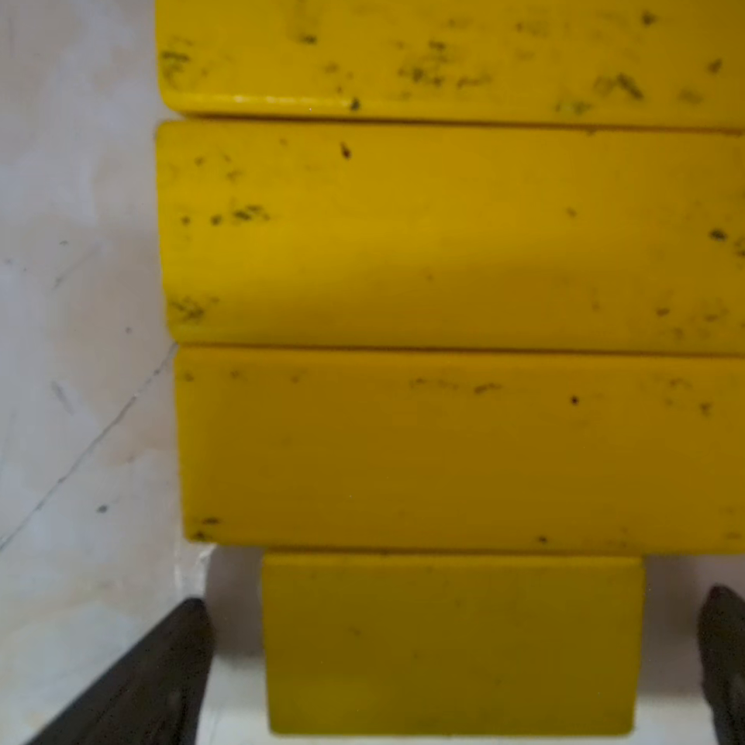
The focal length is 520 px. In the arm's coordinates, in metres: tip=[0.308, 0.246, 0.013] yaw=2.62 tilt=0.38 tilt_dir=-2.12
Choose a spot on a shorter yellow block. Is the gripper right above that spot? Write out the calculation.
Shorter yellow block: at (451, 644)
Going straight down, the gripper lands at: (444, 638)
Error right in the image ≈ 0.000 m
Error up in the image ≈ 0.006 m
Image right, in the arm's axes = (cos(yaw), sin(yaw)) = (cos(2.62), sin(2.62)) = (-0.867, 0.498)
Image up, in the arm's axes = (-sin(yaw), cos(yaw)) = (-0.498, -0.867)
Move = error right × image right + error up × image up = 0.000 × (-0.867, 0.498) + 0.006 × (-0.498, -0.867) = (-0.003, -0.005) m
New position = tip + move = (0.308, 0.246) + (-0.003, -0.005) = (0.305, 0.241) m
Distance to move = √((-0.003)² + (-0.005)²) = 0.006 m
Lined up (within 0.02 m)? 0.006 < 0.02, so yes
